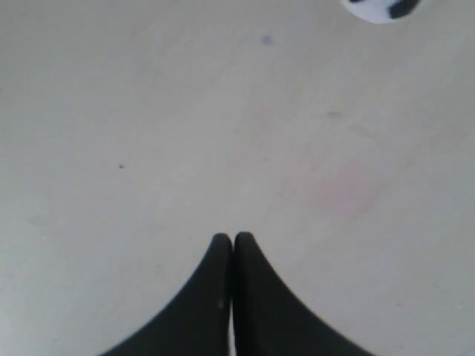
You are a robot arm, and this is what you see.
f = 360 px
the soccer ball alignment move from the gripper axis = right by 4.9 centimetres and up by 7.6 centimetres
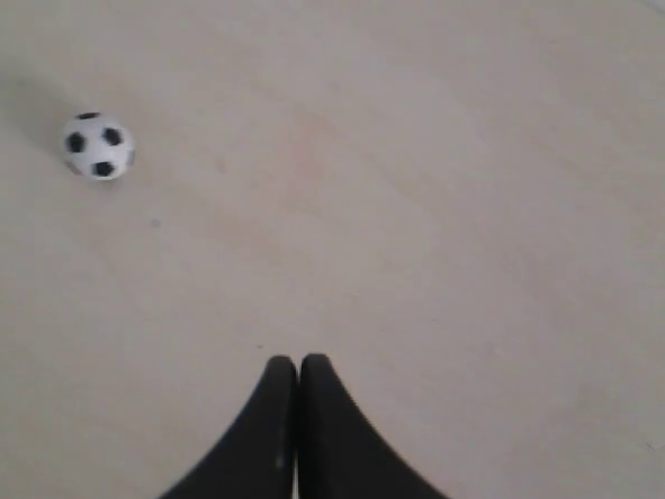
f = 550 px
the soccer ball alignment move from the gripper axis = left by 10.0 centimetres and up by 2.2 centimetres
